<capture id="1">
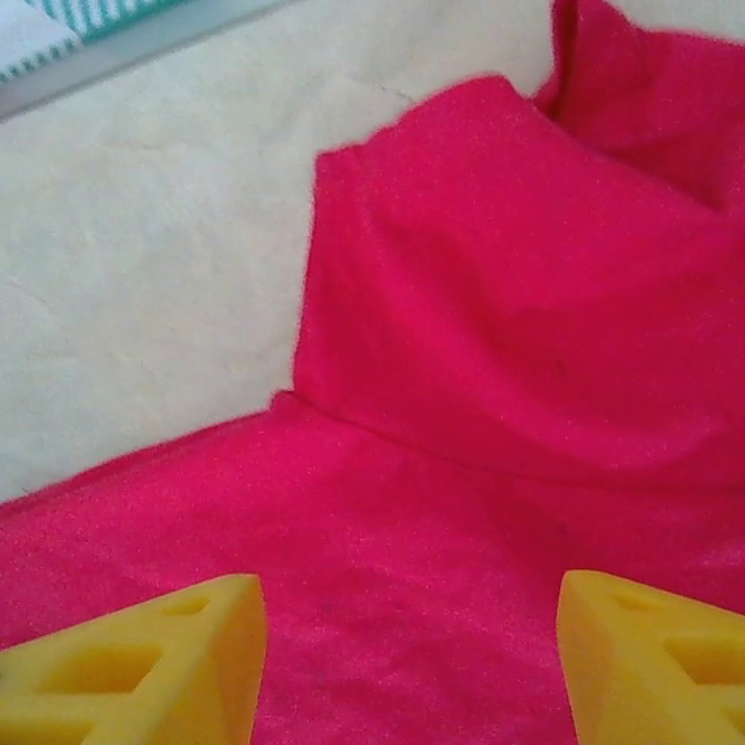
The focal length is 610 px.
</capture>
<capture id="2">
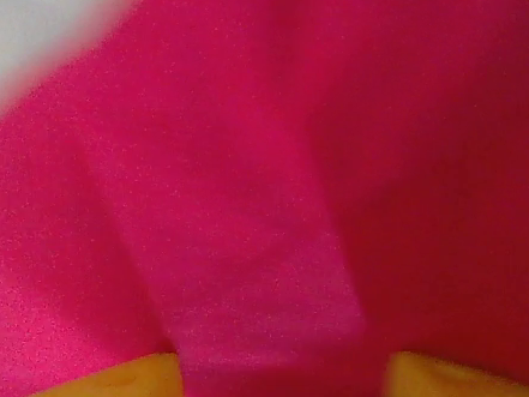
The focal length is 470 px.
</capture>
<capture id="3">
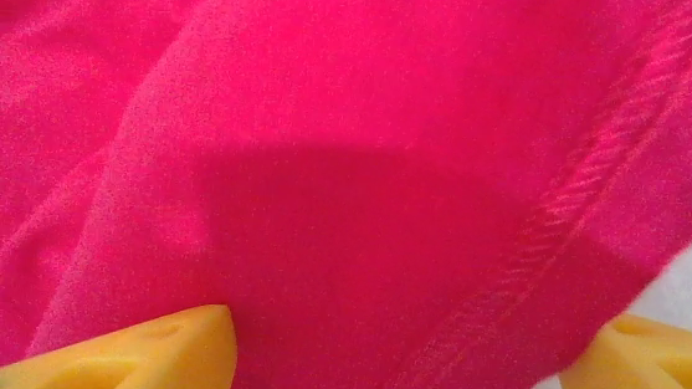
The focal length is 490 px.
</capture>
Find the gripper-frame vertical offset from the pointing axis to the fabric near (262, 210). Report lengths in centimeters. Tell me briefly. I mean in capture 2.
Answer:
A correction of 2.8 centimetres up.
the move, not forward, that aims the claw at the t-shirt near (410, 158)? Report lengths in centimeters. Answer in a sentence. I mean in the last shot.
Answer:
Move the gripper 0.3 centimetres right and 3.4 centimetres up.
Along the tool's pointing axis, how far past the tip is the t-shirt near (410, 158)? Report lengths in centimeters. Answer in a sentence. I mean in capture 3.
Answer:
The t-shirt near (410, 158) is 0.7 centimetres ahead.
